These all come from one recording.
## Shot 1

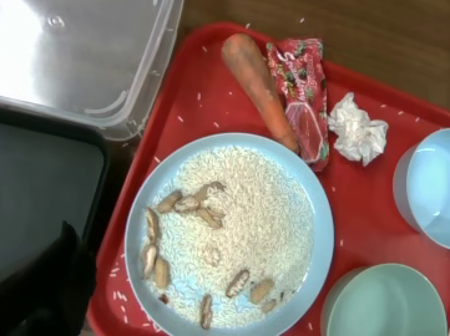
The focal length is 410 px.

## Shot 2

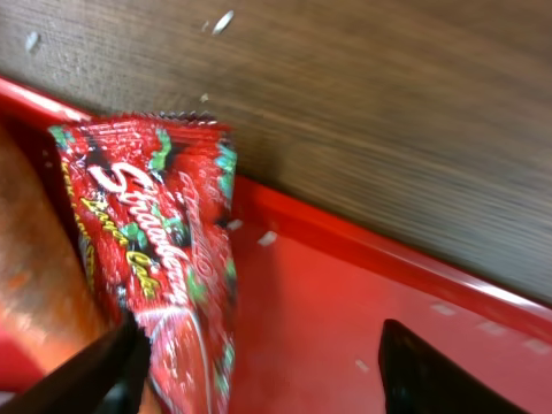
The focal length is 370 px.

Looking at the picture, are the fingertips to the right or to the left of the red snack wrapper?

right

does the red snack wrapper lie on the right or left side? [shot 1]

right

